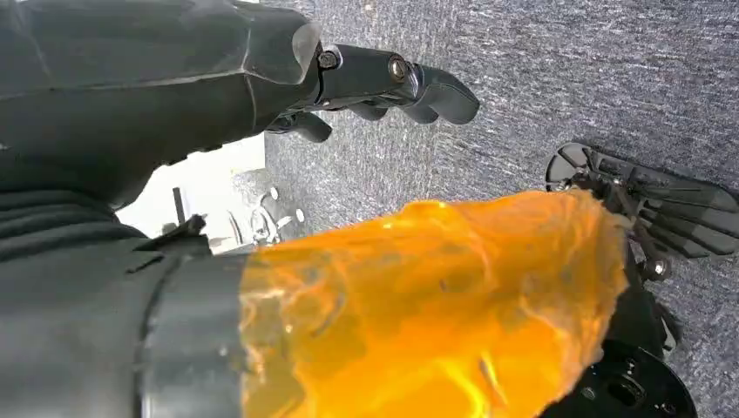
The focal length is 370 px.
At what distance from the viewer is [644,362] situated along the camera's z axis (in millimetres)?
234

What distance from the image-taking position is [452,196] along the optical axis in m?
1.053

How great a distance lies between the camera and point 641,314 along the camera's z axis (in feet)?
0.927

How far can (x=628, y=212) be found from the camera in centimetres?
60.3

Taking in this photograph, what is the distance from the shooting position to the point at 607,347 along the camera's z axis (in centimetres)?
24.3
